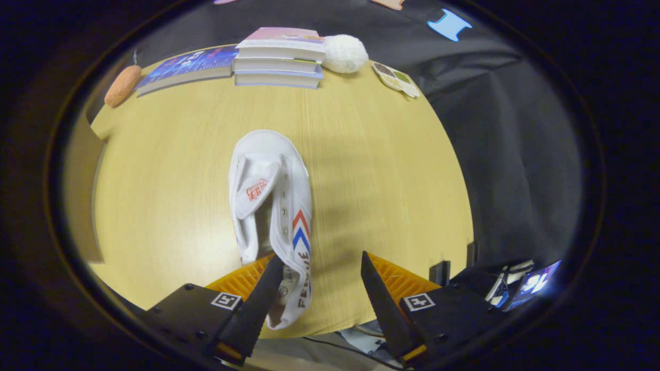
Determine whether the wooden table at 379,173 is positioned farther from the camera than point 450,165.
Answer:
no
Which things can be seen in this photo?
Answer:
A white shoe, a stack of books, another book lying flat, a fluffy white ball, an orange-brown oval object and a gripper's two jaws are in view on or around a table.
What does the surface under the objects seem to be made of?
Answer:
Light-coloured wood
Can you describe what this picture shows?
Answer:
A fisheye view shows a gripper with black and orange jaws reaching towards a white shoe with red and blue marks, with books and a fluffy white ball at the far edge of the table.
